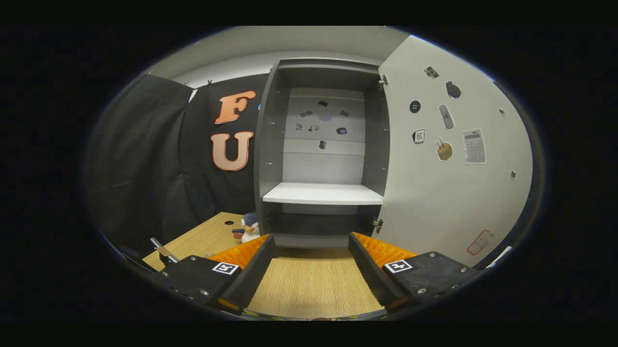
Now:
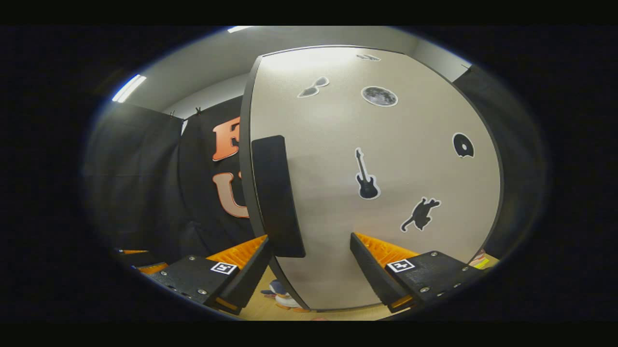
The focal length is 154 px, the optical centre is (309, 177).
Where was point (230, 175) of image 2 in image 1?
[226, 135]
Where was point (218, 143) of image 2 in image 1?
[223, 110]
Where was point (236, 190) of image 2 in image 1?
[229, 147]
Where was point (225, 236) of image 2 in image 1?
[210, 189]
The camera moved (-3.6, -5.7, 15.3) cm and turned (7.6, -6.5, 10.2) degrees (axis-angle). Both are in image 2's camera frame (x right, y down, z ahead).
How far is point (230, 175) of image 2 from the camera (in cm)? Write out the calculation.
In image 1: (226, 135)
Lens distortion: too large to triangulate
Depth ≈ 62.3 cm
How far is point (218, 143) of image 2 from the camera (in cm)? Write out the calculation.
In image 1: (223, 110)
Lens distortion: too large to triangulate
Depth ≈ 62.2 cm
